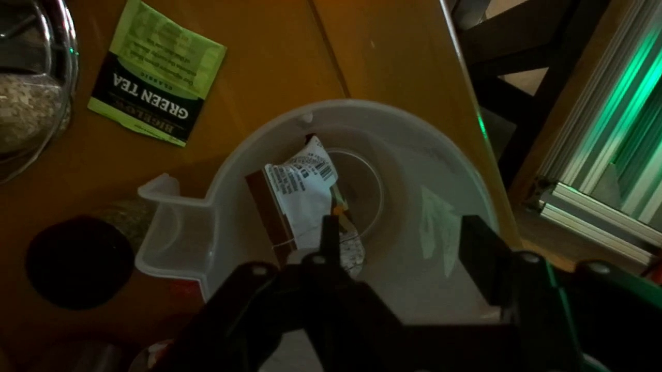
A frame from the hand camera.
Q: The spot at (613, 247) vs the spot at (235, 109): is the first one farther from the camera?
A: No
B: Yes
A: B: Yes
Q: Distance between the spot at (613, 247) and the spot at (614, 149) please
A: 10.1 centimeters
B: 19.0 centimeters
A: A: 10.1 centimeters
Q: depth check: the spot at (79, 129) vs the spot at (514, 309), which is farther
A: the spot at (79, 129)
B: the spot at (514, 309)
A: A: the spot at (79, 129)
Q: Guess how far the spot at (378, 70) is from the lens.
A: 55.4 centimeters
B: 12.4 centimeters
C: 26.2 centimeters
A: C: 26.2 centimeters
